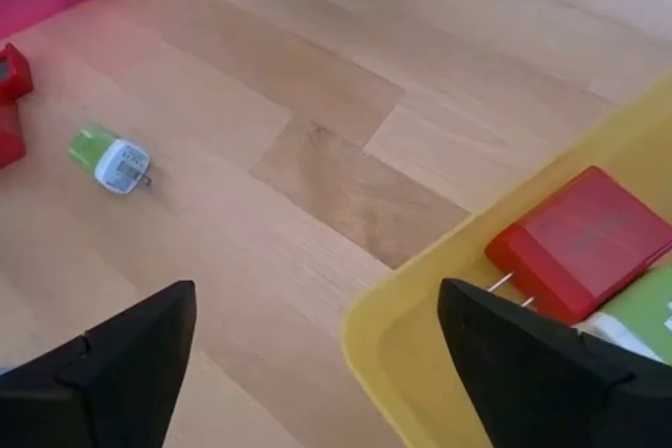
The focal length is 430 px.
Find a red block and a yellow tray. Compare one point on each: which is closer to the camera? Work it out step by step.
Red block: pixel (584, 243), depth ≈ 17.5 cm
Yellow tray: pixel (646, 144), depth ≈ 21.2 cm
Compare the depths: 17.5 < 21.2
Answer: red block
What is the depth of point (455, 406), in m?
0.191
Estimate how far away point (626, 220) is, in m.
0.175
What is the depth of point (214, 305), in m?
0.230
